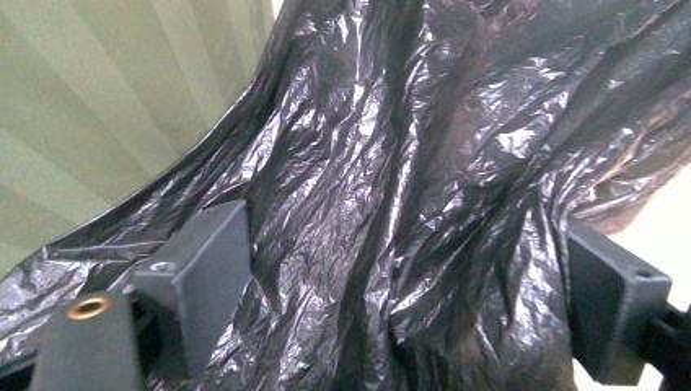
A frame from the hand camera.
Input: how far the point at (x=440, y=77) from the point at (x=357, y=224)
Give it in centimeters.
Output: 6.0 cm
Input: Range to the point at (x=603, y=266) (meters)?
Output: 0.071 m
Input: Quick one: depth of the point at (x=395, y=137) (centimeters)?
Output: 11.1 cm
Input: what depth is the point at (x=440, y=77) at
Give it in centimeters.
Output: 12.0 cm
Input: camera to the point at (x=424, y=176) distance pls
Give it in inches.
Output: 3.9 in
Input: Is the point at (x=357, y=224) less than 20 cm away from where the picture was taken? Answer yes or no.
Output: yes
